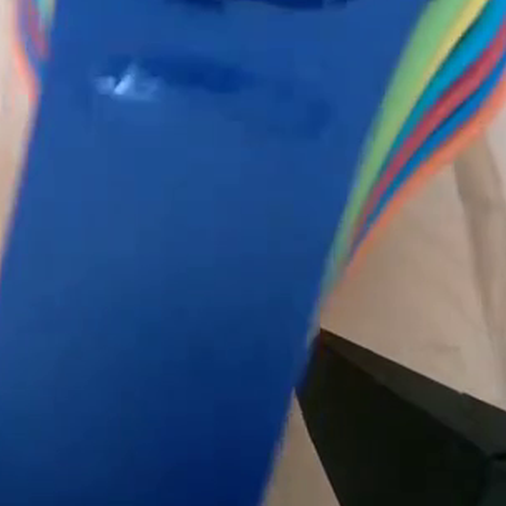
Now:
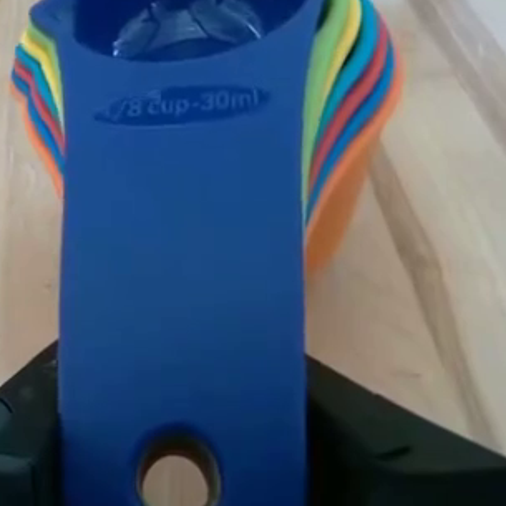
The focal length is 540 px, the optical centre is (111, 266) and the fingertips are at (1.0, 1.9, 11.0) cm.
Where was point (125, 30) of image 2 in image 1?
out of view
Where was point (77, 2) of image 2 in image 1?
out of view
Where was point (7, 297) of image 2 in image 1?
out of view
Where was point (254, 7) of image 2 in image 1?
out of view
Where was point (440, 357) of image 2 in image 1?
[487, 327]
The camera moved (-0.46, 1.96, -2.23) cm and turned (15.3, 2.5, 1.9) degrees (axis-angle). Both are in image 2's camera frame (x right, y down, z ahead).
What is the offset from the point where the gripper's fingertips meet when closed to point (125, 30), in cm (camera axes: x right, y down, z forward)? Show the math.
Same point in image 1: out of view, so can't triangulate
Depth by eye ≈ 9.6 cm
Right of the camera = (x - centre x) × depth / focal length = (125 - 111) × 9.6 / 540 = 0.2 cm
Down from the camera = (y - centre y) × depth / focal length = (30 - 266) × 9.6 / 540 = -4.2 cm
Offset = (right, down, depth) - fingertips = (0.2, -4.2, 9.6) - (1.0, 1.9, 11.0) = (-0.8, -6.1, -1.4) cm
Would the fingertips close on that exact spot? no
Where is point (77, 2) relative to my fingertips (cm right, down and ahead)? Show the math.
Same point in image 1: out of view, so can't triangulate
Depth by eye ≈ 9.2 cm
Right of the camera = (x - centre x) × depth / focal length = (77 - 111) × 9.2 / 540 = -0.6 cm
Down from the camera = (y - centre y) × depth / focal length = (2 - 266) × 9.2 / 540 = -4.5 cm
Offset = (right, down, depth) - fingertips = (-0.6, -4.5, 9.2) - (1.0, 1.9, 11.0) = (-1.6, -6.4, -1.8) cm
Would the fingertips close on that exact spot? no
